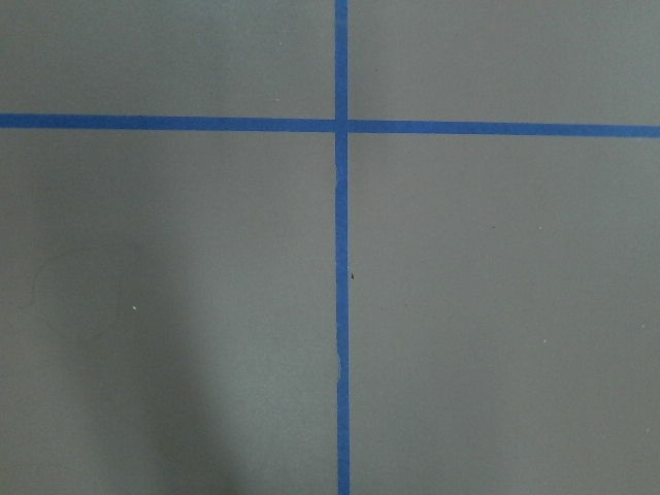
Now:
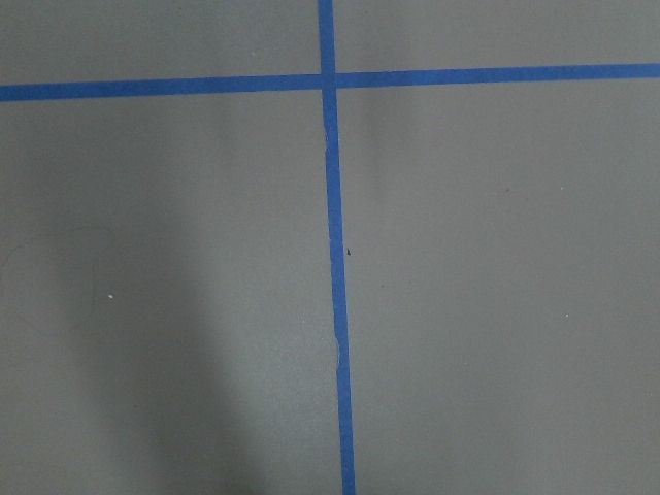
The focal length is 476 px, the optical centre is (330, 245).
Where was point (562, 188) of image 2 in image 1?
[540, 227]
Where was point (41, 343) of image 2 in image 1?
[67, 350]
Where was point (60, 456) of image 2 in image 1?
[75, 458]
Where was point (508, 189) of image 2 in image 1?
[494, 226]
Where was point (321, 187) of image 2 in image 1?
[330, 217]
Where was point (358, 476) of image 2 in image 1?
[352, 486]
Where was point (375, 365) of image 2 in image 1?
[372, 381]
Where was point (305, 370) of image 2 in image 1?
[308, 383]
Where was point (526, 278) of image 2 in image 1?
[508, 306]
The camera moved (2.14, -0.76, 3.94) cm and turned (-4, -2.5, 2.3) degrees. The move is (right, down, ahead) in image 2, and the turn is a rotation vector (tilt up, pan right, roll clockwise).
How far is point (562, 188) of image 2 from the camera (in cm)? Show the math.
Match in image 1: (540, 227)
Lens distortion: small
Corrected for the turn = (540, 227) rotated by (4, 2.5, -2.3) degrees = (565, 184)
Disparity in y = 184 - 188 = -4 px, too small to triangulate
Depth ~ 35.4 cm
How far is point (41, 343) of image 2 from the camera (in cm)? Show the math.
Match in image 1: (67, 350)
Lens distortion: small
Corrected for the turn = (67, 350) rotated by (4, 2.5, -2.3) degrees = (100, 323)
Disparity in x = 100 - 41 = 59 px
Pixels from centre = 100 - 330 = -230 px
Depth = (focal length * move right - pixels from centre * move ahead) / disparity = (476 * 2.14 - (-230) * 3.94) / 59 = (1018.64 - (-906.2)) / 59 = 1924.84 / 59 = 32.6 cm
